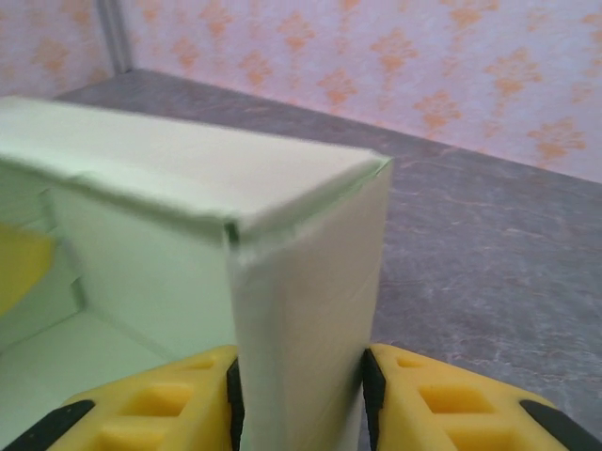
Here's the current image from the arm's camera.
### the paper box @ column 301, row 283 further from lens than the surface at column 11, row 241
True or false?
false

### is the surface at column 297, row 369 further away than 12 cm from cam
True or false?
false

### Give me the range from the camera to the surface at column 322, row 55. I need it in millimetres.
about 511 mm

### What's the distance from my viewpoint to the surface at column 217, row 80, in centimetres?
about 61.6 cm

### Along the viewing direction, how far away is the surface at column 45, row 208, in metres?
about 0.158 m

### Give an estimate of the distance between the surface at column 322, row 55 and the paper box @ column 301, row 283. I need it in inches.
about 20.3 in

